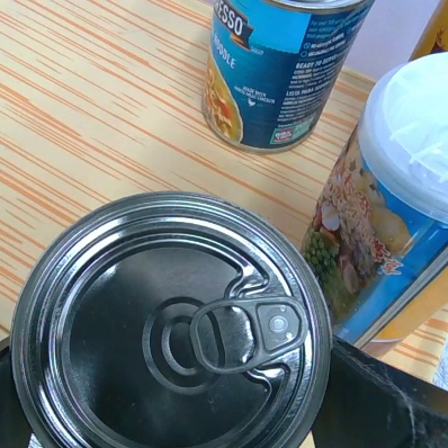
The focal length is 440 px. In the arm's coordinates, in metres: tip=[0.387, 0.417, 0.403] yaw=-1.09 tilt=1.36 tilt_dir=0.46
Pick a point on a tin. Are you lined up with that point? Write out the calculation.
Tin: at (172, 331)
Spot straight below the gripper: (172, 330)
Gap right in the picture ≈ -0.003 m
Gap up in the picture ≈ -0.016 m
Picture right, in the arm's axes = (cos(yaw), sin(yaw)) = (cos(-1.09), sin(-1.09)) = (0.462, -0.887)
Picture up, in the arm's axes = (-sin(yaw), cos(yaw)) = (0.887, 0.462)
Move = gap right × picture right + gap up × picture up = -0.003 × (0.462, -0.887) + (-0.016) × (0.887, 0.462) = (-0.016, -0.005) m
New position = tip + move = (0.387, 0.417) + (-0.016, -0.005) = (0.371, 0.412) m
Length of the move = √((-0.016)² + (-0.005)²) = 0.017 m
Lined up (within 0.02 m)? 0.017 < 0.02, so yes
